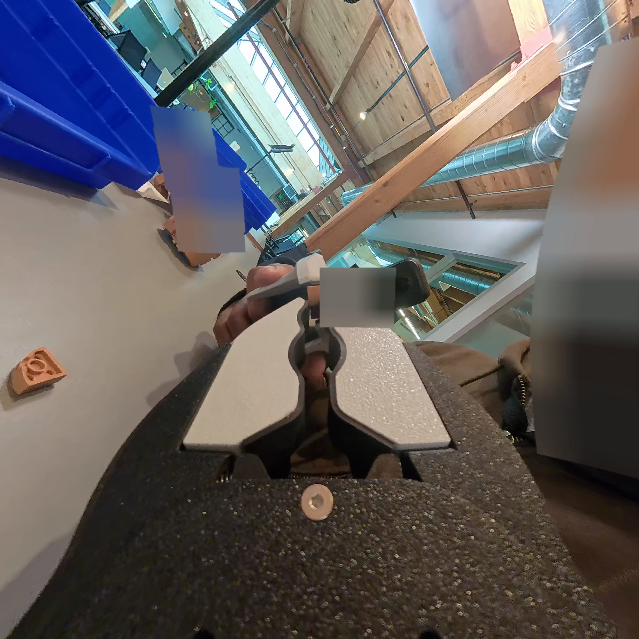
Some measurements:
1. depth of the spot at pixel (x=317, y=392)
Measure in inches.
10.3
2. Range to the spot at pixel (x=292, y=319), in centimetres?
10.8
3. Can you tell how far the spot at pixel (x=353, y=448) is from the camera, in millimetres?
72
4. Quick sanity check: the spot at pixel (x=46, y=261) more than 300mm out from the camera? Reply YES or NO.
NO
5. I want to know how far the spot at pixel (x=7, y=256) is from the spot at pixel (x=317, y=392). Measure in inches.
9.0
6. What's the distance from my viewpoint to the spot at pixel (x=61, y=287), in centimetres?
16.3
